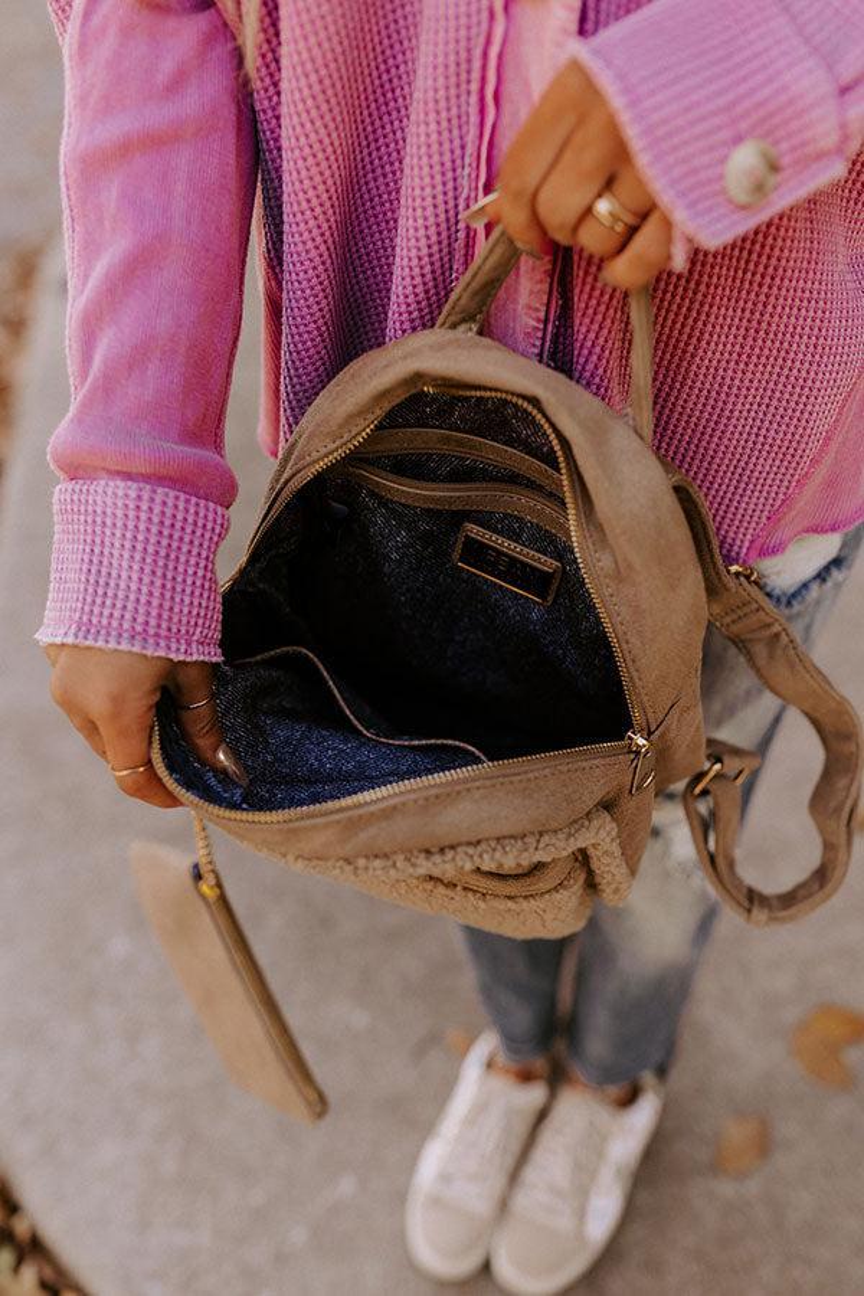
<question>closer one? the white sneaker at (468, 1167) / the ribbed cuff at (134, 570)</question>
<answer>ribbed cuff</answer>
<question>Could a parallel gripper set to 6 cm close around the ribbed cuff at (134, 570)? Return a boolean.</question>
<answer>false</answer>
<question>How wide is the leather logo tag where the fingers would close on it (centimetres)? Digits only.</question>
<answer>2.5</answer>
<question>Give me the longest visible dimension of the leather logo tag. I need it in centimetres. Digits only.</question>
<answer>6.1</answer>
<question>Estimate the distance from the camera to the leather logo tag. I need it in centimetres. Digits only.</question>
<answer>92.2</answer>
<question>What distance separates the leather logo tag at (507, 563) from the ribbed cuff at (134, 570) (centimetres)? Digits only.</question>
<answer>20.8</answer>
